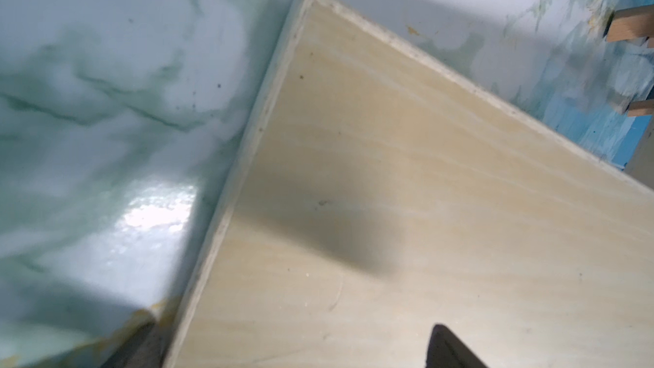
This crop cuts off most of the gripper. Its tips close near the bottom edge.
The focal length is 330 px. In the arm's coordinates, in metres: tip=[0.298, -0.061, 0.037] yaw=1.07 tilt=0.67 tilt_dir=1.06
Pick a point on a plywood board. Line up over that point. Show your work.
Plywood board: pixel (410, 210)
Where the gripper would land: (258, 305)
Offset right in the picture ≈ 0.060 m
Offset up in the picture ≈ 0.016 m
Picture right, in the arm's axes = (cos(yaw), sin(yaw)) = (cos(1.07), sin(1.07)) = (0.480, 0.877)
Picture up, in the arm's axes = (-sin(yaw), cos(yaw)) = (-0.877, 0.480)
Move = offset right · picture right + offset up · picture up = 0.060 · (0.480, 0.877) + 0.016 · (-0.877, 0.480) = (0.015, 0.060) m
Goal = tip + move = (0.298, -0.061) + (0.015, 0.060) = (0.313, -0.001) m
Distance to move = √(0.015² + 0.060²) = 0.062 m
Lined up already (within 0.02 m)? 0.062 ≥ 0.02, so no
